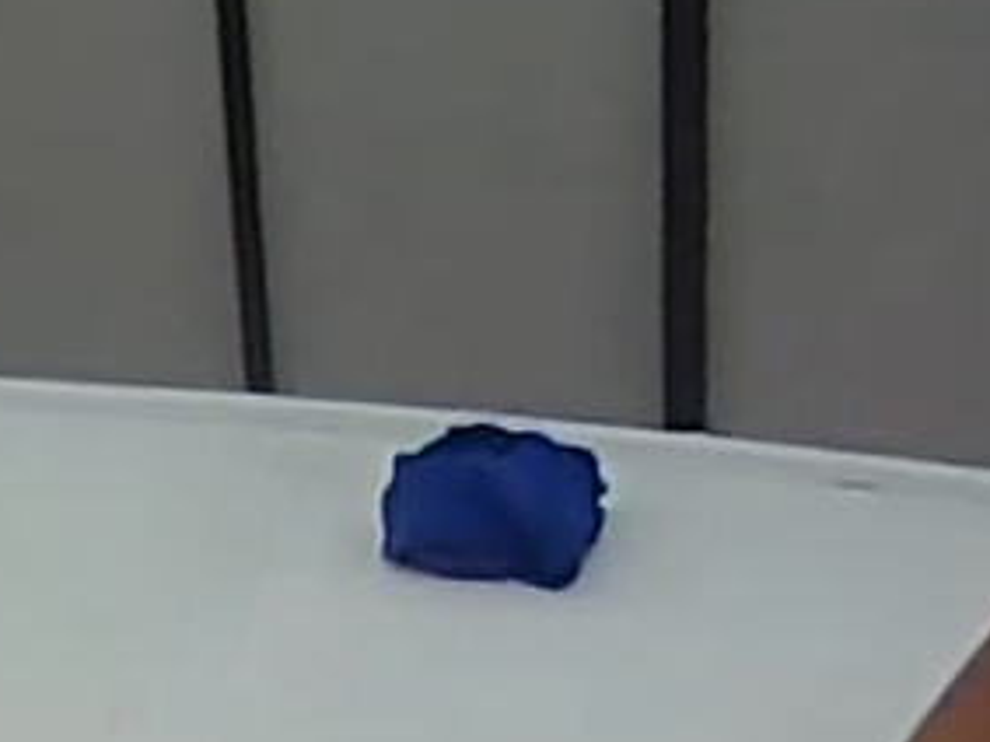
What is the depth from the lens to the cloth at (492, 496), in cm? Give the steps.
Edge pixels: (379, 506), (604, 506)
Physical size across the line of sight ≈ 9.3 cm
Size in pixels = 604 - 379 = 225 px
Focal length ≈ 2370 px
Depth = focal length * physical size / size in pixels = 2370 * 9.3 / 225 = 98.0 cm
